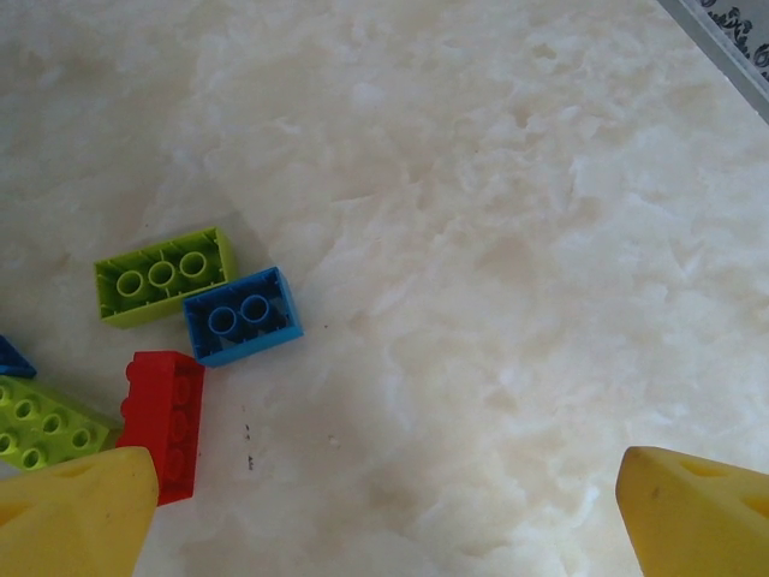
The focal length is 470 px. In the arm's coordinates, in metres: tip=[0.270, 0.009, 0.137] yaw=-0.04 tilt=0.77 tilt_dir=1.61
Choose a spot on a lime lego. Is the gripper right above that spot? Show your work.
Lime lego: at (162, 273)
Where the gripper would land: (409, 457)
Error right in the image ≈ -0.120 m
Error up in the image ≈ 0.088 m
Image right, in the arm's axes = (cos(yaw), sin(yaw)) = (cos(-0.04), sin(-0.04)) = (0.999, -0.040)
Image up, in the arm's axes = (-sin(yaw), cos(yaw)) = (0.040, 0.999)
Move = error right × image right + error up × image up = -0.120 × (0.999, -0.040) + 0.088 × (0.040, 0.999) = (-0.116, 0.093) m
Goal = tip + move = (0.270, 0.009) + (-0.116, 0.093) = (0.154, 0.102) m
Length of the move = √((-0.116)² + 0.093²) = 0.149 m
Lined up (within 0.02 m)? 0.149 ≥ 0.02, so no
